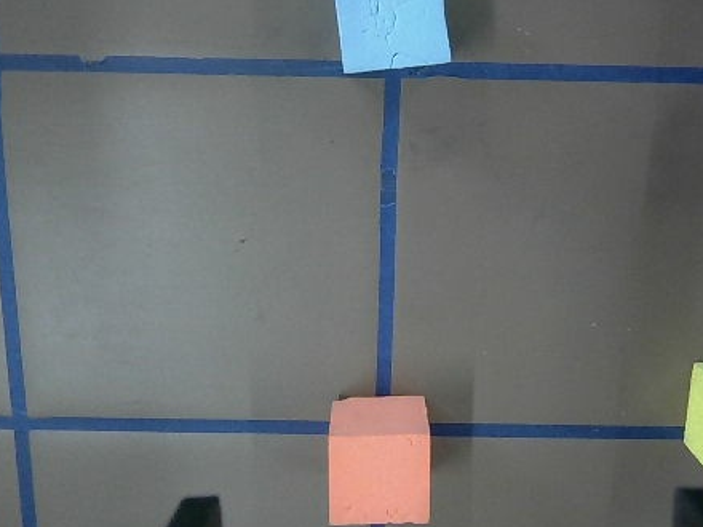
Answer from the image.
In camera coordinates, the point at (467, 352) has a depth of 49.4 centimeters.
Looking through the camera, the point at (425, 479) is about 44.9 centimeters away.
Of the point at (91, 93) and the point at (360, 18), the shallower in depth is the point at (360, 18).
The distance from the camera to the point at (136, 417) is 51.5 centimeters.
